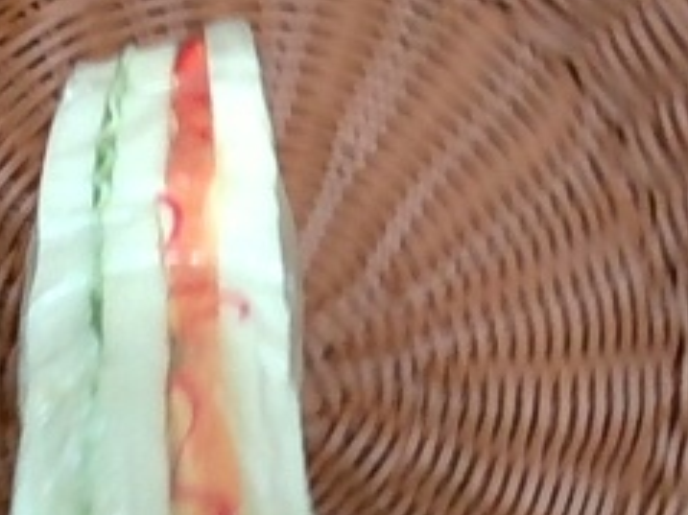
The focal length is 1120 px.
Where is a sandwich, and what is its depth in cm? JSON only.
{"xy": [156, 381], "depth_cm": 19.6}
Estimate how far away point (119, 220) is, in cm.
22.7
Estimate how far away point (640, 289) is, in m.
0.28
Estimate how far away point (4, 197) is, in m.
0.28
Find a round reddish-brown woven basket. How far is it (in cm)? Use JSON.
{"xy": [597, 136], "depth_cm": 28.1}
